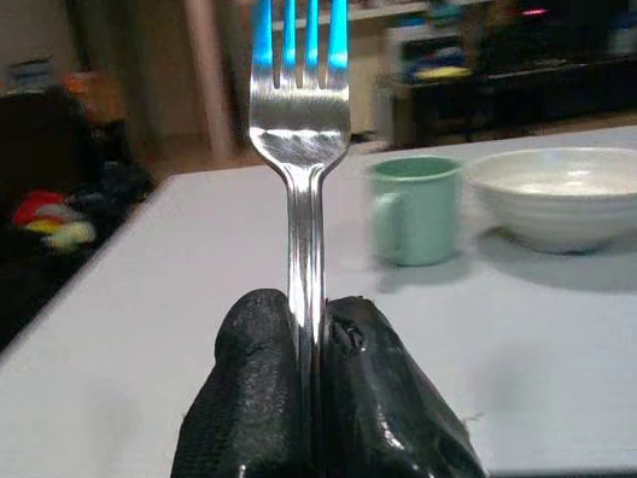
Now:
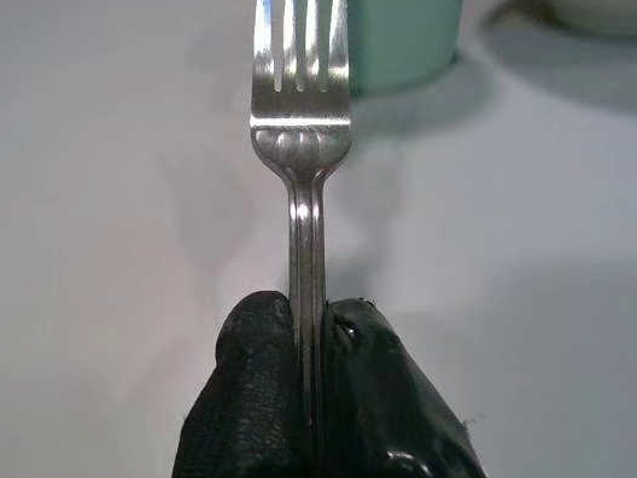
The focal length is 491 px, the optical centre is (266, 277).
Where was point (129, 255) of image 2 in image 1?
hidden
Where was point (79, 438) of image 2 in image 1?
hidden
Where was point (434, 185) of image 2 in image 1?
[437, 305]
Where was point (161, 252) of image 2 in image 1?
hidden
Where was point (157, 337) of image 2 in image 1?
hidden
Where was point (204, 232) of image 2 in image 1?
hidden
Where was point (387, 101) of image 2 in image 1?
[416, 270]
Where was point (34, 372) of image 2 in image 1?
hidden
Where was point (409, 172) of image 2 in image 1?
[425, 299]
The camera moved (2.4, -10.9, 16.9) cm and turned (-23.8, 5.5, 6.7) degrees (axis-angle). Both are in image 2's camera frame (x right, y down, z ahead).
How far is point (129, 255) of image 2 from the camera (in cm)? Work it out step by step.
In image 1: hidden, so can't triangulate
Estimated depth ≈ 17.7 cm
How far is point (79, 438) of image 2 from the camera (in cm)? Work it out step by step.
In image 1: hidden, so can't triangulate
Estimated depth ≈ 13.5 cm
